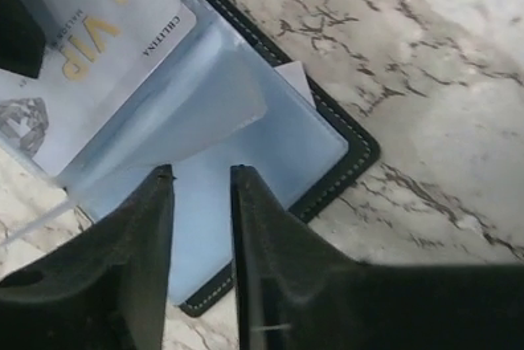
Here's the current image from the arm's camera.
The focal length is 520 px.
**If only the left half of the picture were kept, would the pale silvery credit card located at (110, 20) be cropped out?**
no

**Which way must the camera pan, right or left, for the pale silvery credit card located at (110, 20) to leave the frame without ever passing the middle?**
right

